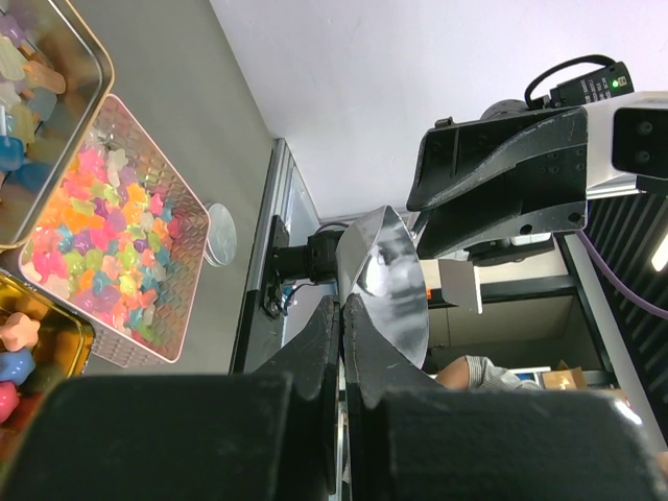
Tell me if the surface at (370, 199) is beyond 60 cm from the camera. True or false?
True.
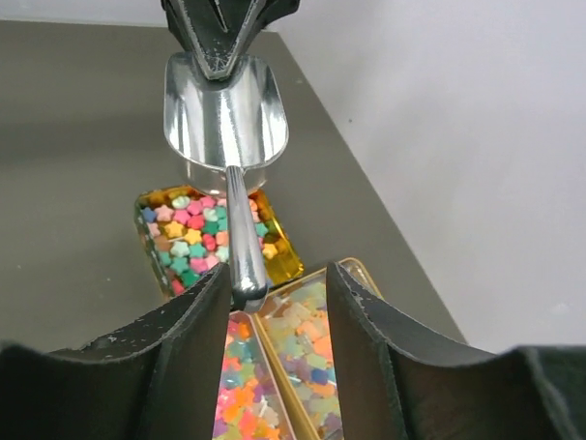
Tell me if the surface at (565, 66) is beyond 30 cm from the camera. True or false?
True.
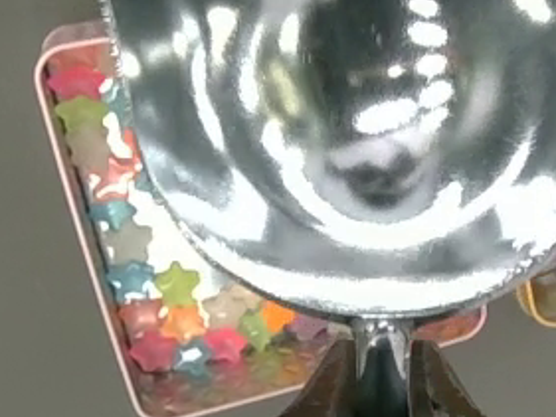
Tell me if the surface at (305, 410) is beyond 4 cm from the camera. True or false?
True.
